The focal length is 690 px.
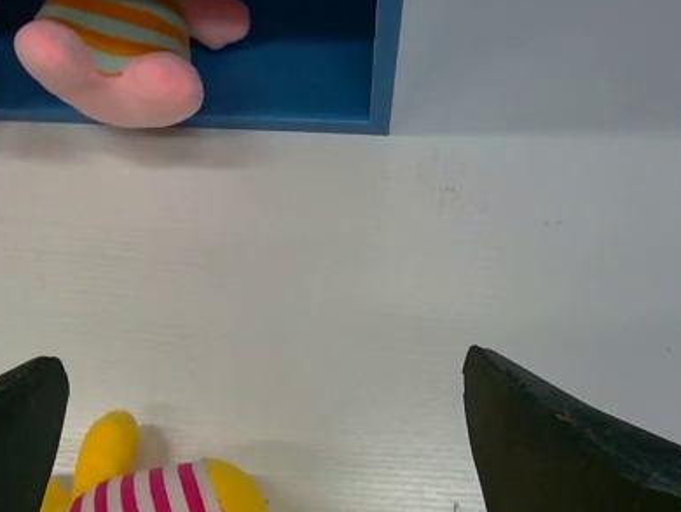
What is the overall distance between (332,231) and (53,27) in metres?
0.180

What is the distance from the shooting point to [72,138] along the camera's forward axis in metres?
0.416

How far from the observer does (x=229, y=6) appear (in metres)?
0.405

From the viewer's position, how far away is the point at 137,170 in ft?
1.333

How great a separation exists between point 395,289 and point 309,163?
0.304 feet

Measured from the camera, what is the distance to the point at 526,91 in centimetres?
42.9

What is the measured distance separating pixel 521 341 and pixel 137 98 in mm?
235

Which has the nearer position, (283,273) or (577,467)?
(577,467)

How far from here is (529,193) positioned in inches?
15.75

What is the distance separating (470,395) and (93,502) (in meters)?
0.187

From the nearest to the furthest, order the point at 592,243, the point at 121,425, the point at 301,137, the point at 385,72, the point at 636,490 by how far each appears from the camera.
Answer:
the point at 636,490, the point at 121,425, the point at 385,72, the point at 592,243, the point at 301,137

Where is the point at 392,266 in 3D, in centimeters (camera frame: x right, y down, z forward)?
(2.8, 0.6, 38.1)

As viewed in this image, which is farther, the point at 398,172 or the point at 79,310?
the point at 398,172

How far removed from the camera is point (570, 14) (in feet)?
1.488

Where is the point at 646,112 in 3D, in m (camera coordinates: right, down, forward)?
(0.180, -0.084, 0.423)

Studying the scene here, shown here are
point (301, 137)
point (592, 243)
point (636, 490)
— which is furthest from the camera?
point (301, 137)

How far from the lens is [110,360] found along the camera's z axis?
35.7cm

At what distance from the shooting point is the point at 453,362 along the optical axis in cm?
35.9

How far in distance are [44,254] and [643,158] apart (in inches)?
13.70

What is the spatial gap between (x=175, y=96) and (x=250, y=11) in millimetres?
118

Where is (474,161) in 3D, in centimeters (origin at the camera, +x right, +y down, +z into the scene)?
(7.7, -5.4, 40.9)

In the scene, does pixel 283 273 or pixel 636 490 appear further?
pixel 283 273

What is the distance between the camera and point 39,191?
401 mm
